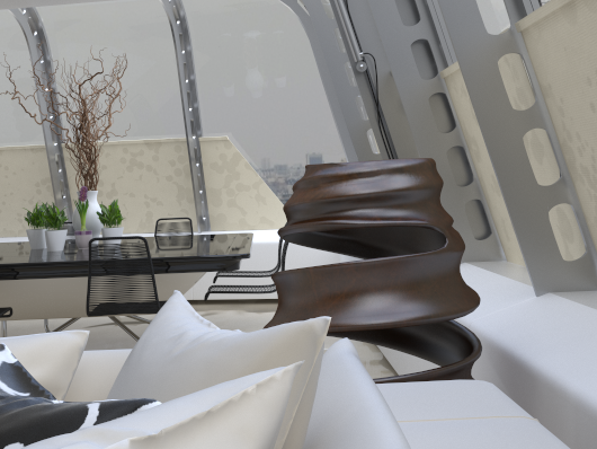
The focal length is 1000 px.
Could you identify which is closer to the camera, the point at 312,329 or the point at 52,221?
the point at 312,329

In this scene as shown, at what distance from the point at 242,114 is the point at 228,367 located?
895cm

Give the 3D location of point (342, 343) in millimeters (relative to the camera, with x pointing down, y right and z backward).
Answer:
(233, 88, -1979)

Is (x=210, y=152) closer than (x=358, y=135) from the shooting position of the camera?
No

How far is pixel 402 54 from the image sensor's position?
522cm

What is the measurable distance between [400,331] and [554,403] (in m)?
0.79

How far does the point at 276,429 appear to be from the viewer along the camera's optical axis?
1.18 metres

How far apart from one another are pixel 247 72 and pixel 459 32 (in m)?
6.58

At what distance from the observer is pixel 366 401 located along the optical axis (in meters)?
1.46

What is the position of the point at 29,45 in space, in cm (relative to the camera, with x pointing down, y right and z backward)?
(-182, -274, -1012)

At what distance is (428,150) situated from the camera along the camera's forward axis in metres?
5.24

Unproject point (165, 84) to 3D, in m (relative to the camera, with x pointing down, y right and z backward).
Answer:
(-1.46, -1.39, -10.32)

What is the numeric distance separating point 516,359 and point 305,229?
2.52ft

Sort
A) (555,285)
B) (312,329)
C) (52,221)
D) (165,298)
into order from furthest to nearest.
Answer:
(52,221), (165,298), (555,285), (312,329)

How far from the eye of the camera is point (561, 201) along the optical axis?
3727 mm

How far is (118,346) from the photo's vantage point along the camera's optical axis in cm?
764

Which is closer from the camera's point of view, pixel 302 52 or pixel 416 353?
pixel 416 353

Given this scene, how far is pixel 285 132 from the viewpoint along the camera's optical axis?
10245 millimetres

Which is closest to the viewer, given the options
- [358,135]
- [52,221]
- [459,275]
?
[459,275]

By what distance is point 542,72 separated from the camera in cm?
357

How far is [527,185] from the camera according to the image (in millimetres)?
3721

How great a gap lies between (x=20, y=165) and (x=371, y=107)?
17.7 ft

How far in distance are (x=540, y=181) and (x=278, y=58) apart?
621 centimetres
